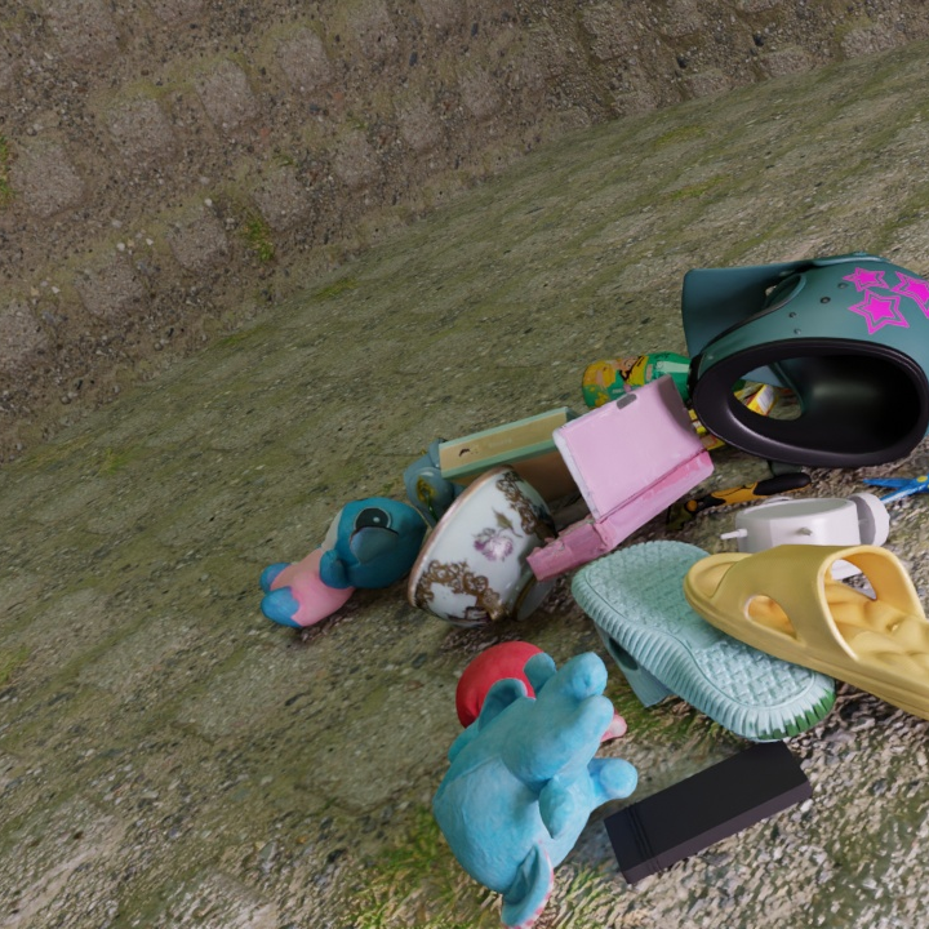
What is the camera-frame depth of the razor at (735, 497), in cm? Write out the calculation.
Opposite edges: (667, 521), (808, 473)
Actual span across the line of sight ≈ 14.3 cm
Span in the image = √((808 − 667)² + (521 − 473)²) = 149 px
Focal length ≈ 1180 px
Distance from the camera = focal length × actual span ÷ span in the image = 1180 × 14.3 ÷ 149 = 113.2 cm
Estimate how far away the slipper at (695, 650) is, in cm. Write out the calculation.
Opposite edges: (605, 555), (786, 739)
Actual span across the line of sight ≈ 19.5 cm
Span in the image = √((786 − 605)² + (739 − 555)²) = 258 px
Distance from the camera = focal length × actual span ÷ span in the image = 1180 × 19.5 ÷ 258 = 89.2 cm
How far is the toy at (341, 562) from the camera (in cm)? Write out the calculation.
Opposite edges: (271, 621), (413, 507)
Actual span across the line of sight ≈ 19.3 cm
Span in the image = √((413 − 271)² + (621 − 507)²) = 182 px
Distance from the camera = focal length × actual span ÷ span in the image = 1180 × 19.3 ÷ 182 = 125.1 cm
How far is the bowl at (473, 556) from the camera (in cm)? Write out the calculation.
Opposite edges: (482, 474), (482, 625)
Actual span across the line of sight ≈ 14.0 cm
Span in the image = 625 − 474 = 151 px
Distance from the camera = focal length × actual span ÷ span in the image = 1180 × 14.0 ÷ 151 = 109.4 cm
